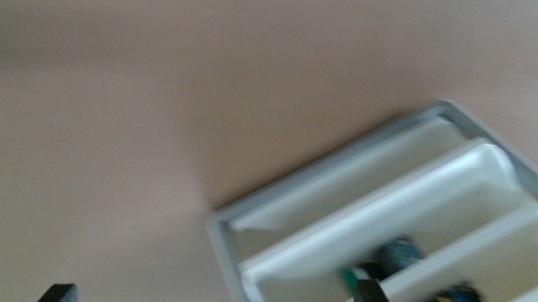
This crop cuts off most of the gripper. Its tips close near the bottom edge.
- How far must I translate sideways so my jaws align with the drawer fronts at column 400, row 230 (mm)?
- Right by 159 mm.
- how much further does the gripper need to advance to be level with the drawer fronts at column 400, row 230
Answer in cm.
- 28.7 cm.
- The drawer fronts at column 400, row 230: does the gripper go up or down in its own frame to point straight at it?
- Down.
